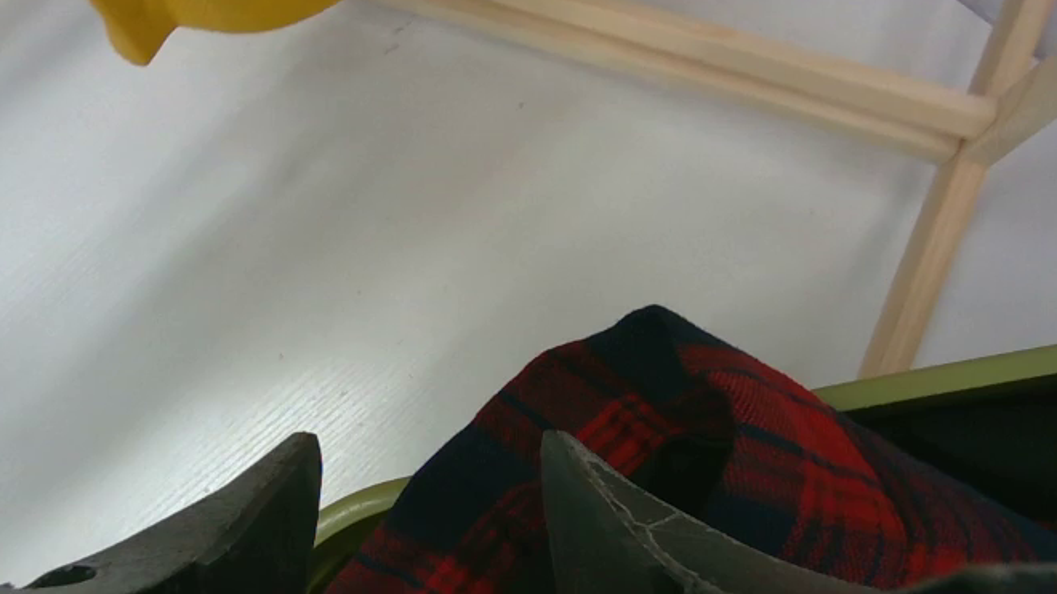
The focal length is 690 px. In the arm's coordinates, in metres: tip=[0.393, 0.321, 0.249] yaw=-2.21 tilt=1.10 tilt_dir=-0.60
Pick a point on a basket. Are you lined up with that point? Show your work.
Basket: at (979, 372)
Going straight down, the gripper lands at: (445, 462)
Offset right in the picture ≈ 0.161 m
Offset up in the picture ≈ 0.027 m
Picture right, in the arm's axes = (cos(yaw), sin(yaw)) = (cos(-2.21), sin(-2.21)) = (-0.597, -0.803)
Picture up, in the arm's axes = (-sin(yaw), cos(yaw)) = (0.803, -0.597)
Move = offset right × picture right + offset up × picture up = 0.161 × (-0.597, -0.803) + 0.027 × (0.803, -0.597) = (-0.074, -0.145) m
New position = tip + move = (0.393, 0.321) + (-0.074, -0.145) = (0.319, 0.176) m
Distance to move = √((-0.074)² + (-0.145)²) = 0.163 m
Lined up (within 0.02 m)? 0.163 ≥ 0.02, so no
